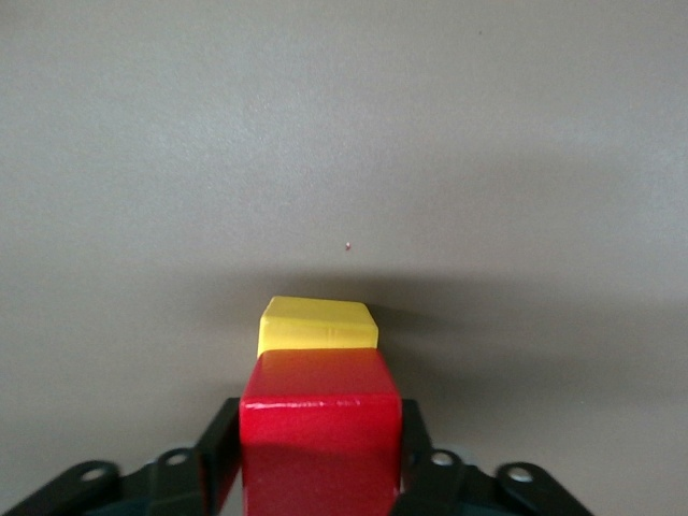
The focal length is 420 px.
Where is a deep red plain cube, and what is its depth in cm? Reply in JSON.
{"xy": [320, 431], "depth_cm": 12.0}
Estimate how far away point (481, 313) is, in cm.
21.7
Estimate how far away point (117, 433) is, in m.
0.213
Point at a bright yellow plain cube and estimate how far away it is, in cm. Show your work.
Pixel: (317, 326)
Edge pixels: (259, 327), (372, 319)
Apparent size = sqrt((372 - 259)**2 + (327 - 319)**2) = 113 px
Real size ~ 4.7 cm
Distance from the camera = focal length * real size / apparent size = 420 * 4.7 / 113 = 17.5 cm
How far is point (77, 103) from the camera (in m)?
0.191
